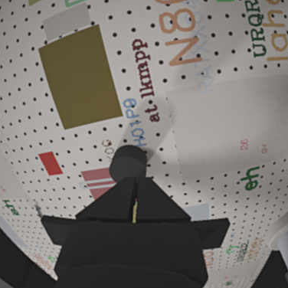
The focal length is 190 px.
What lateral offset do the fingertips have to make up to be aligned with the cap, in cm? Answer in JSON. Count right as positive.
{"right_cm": -0.8}
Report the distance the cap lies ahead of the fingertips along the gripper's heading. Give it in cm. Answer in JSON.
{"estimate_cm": 1.2}
